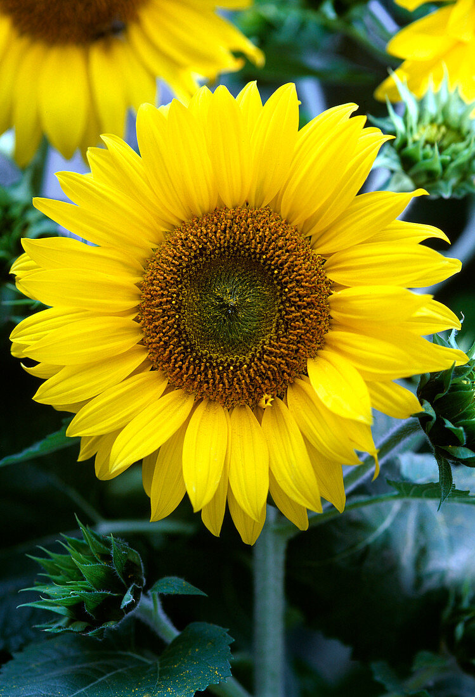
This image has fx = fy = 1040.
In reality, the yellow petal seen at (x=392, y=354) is 1.7 cm wide.
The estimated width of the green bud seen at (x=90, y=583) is 4.4 cm.
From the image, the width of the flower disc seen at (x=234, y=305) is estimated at 7.3 cm.
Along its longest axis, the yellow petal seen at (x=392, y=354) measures 4.9 cm.
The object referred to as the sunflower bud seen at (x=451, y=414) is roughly 5.9 cm long.
